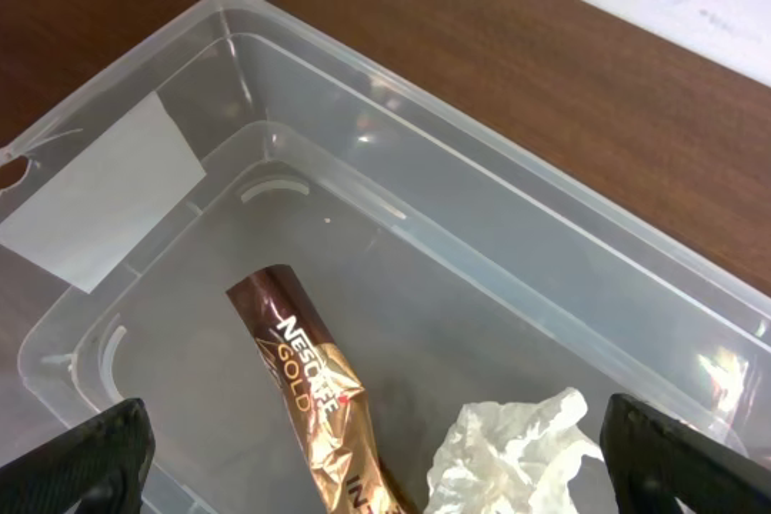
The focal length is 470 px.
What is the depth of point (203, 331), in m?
0.244
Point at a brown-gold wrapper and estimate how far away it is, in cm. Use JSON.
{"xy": [324, 393], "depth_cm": 20.6}
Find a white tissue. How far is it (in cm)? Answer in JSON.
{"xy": [509, 457], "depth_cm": 17.7}
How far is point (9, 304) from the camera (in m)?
0.192
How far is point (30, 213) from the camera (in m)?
0.175
